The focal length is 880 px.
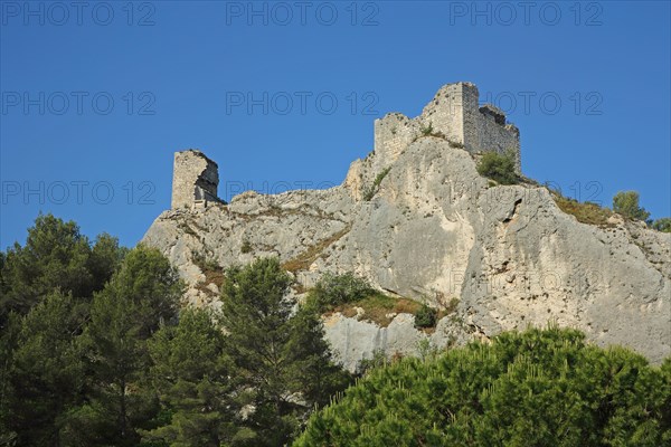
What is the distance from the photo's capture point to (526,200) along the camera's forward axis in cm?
4216

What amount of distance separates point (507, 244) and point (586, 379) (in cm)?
1567

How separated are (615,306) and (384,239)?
13311mm

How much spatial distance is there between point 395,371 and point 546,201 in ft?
50.3

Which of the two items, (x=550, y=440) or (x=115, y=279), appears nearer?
(x=550, y=440)

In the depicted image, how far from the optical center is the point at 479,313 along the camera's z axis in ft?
136

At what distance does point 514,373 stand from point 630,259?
1442cm

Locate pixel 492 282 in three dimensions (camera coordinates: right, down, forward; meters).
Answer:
(7.45, 2.78, 41.69)

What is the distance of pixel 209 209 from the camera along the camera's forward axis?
57.2 meters

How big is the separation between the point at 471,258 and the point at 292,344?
1054 centimetres

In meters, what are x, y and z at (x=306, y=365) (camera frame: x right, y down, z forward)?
(-1.20, 6.00, 37.03)

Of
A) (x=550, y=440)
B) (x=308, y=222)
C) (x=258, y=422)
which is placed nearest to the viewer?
(x=550, y=440)

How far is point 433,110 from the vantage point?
1934 inches

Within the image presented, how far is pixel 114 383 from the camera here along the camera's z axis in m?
40.0

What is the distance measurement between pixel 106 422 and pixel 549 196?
22.7 metres

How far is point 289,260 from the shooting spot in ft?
173

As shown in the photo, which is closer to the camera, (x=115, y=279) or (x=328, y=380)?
(x=328, y=380)

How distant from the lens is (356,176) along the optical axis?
53375 millimetres

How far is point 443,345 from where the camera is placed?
4156cm

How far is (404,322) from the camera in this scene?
43.6 meters

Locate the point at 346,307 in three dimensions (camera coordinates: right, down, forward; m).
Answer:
(0.55, 4.40, 45.81)

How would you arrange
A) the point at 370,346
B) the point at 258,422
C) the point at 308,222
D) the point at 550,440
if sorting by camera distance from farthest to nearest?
the point at 308,222
the point at 370,346
the point at 258,422
the point at 550,440
